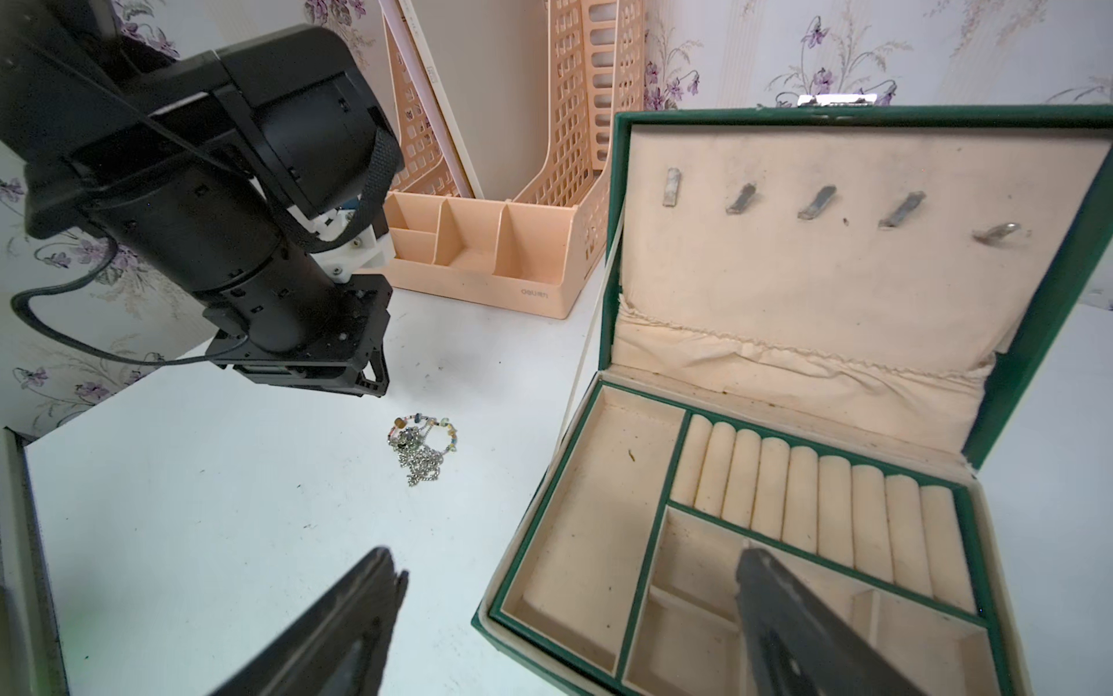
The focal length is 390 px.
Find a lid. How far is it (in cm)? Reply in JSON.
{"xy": [875, 303], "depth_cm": 22.7}
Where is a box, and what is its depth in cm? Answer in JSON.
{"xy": [829, 337], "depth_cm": 24.4}
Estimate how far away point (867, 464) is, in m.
0.230
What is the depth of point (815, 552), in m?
0.203
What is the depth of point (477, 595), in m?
0.258
